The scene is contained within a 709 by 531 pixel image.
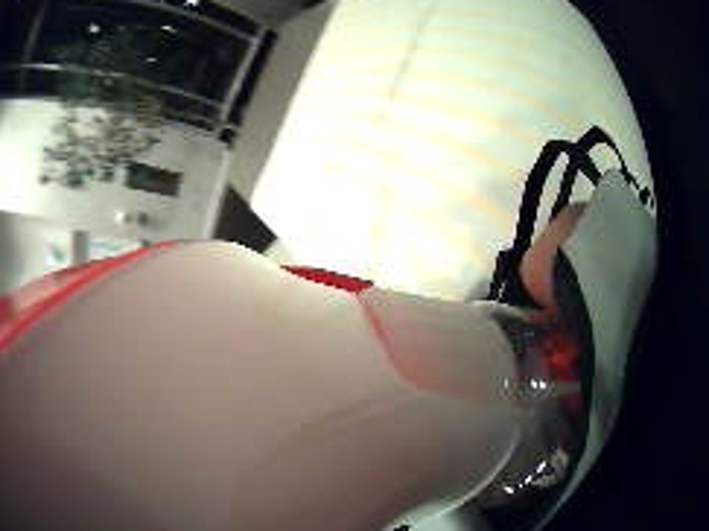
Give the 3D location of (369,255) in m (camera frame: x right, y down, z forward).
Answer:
(0.027, -0.018, 0.426)

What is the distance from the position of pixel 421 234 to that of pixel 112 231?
3158 millimetres

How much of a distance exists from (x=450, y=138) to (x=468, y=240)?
0.523ft

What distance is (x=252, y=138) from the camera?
736 millimetres

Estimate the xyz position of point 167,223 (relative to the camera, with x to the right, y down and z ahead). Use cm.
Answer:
(-223.7, -50.6, 208.2)

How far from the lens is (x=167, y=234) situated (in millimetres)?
2153

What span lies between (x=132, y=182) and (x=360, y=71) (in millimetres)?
2628

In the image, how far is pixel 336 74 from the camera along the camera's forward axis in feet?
1.555

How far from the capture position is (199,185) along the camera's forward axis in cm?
213.9

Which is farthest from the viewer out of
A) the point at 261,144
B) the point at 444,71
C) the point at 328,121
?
the point at 261,144

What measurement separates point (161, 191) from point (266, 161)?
2227 mm

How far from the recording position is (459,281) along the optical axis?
33.1 centimetres

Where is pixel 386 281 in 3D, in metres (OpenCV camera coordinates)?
(0.056, 0.027, 0.404)

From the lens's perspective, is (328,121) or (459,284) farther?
(328,121)

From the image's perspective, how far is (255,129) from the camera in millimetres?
728

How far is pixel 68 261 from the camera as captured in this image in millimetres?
1279

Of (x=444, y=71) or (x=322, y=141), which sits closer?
(x=444, y=71)

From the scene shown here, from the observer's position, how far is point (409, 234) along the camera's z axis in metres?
0.379

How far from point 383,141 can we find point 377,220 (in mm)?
152

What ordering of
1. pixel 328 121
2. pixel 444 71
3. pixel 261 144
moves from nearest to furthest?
pixel 444 71 < pixel 328 121 < pixel 261 144

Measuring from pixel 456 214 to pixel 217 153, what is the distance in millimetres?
2744

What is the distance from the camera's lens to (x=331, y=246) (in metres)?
0.481

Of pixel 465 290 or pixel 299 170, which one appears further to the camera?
pixel 299 170
